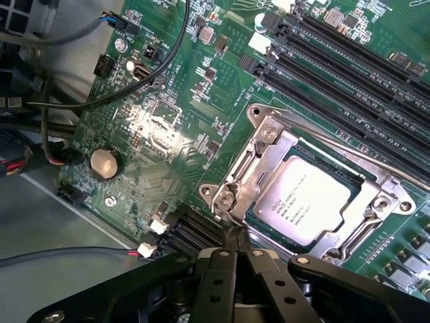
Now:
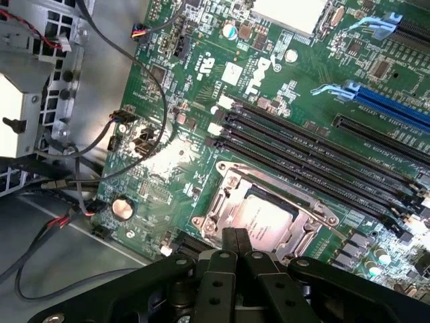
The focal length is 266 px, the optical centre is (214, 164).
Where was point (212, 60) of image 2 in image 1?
out of view
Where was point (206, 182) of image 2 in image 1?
[229, 134]
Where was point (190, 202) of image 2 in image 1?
[201, 162]
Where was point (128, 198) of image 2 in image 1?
[114, 149]
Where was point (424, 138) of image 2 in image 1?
out of view
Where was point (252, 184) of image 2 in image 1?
[298, 140]
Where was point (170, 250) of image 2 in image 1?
[163, 227]
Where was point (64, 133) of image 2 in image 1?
[38, 53]
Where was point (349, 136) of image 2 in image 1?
out of view
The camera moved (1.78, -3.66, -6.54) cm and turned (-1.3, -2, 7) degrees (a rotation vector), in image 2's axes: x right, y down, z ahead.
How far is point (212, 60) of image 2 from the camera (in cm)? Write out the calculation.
Same point in image 1: out of view, so can't triangulate
Depth ≈ 18.9 cm
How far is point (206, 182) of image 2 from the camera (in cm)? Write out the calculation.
Same point in image 1: (229, 134)
Lens distortion: small
With the camera's turn undone = (229, 134) rotated by (1.3, 2, -7) degrees = (234, 126)
Shift in y = 126 - 182 = -56 px
Pixels from centre = 126 - 164 = -38 px
Depth = (focal length · move down - pixels from centre · move ahead) / shift = (266 · (-3.66) - (-38) · (-6.54)) / (-56) = (-973.56 - 248.52) / (-56) = -1222.08 / (-56) = 21.8 cm
